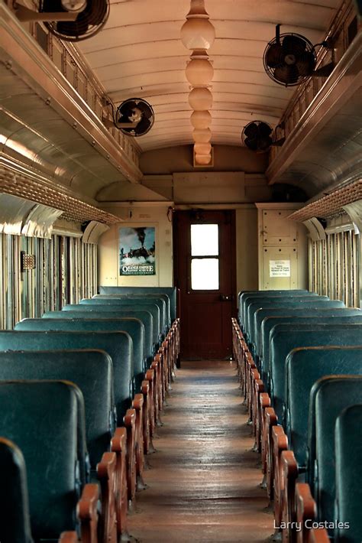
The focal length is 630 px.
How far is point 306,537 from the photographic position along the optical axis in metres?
2.66

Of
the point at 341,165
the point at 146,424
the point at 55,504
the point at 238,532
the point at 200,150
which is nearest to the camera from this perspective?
the point at 55,504

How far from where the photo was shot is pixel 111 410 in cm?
380

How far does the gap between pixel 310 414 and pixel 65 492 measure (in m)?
1.17

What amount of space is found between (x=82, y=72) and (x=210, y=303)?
7.31 meters

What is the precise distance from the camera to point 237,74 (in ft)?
27.2

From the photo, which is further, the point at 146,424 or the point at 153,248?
the point at 153,248

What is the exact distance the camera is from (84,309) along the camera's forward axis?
7605 millimetres

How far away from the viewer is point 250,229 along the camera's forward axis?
13430mm

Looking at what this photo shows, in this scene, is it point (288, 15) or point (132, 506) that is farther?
point (288, 15)

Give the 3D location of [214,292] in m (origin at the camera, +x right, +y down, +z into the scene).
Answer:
(0.74, 0.46, 13.74)

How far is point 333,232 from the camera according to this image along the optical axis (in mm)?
10523

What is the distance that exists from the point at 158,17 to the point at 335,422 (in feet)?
16.1

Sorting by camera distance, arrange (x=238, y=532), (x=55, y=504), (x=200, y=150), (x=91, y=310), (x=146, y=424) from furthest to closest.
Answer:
(x=200, y=150), (x=91, y=310), (x=146, y=424), (x=238, y=532), (x=55, y=504)

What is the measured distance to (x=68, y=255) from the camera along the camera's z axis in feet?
34.3

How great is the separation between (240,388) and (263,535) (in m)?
5.44

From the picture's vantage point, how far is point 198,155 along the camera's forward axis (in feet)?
41.8

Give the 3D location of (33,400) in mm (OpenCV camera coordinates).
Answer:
(-638, 555, 2725)

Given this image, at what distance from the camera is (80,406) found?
282 cm

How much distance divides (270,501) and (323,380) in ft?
6.79

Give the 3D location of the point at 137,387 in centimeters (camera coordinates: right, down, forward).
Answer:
(-41, 108, 590)

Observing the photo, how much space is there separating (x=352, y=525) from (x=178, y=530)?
6.36ft

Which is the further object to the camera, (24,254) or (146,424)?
(24,254)
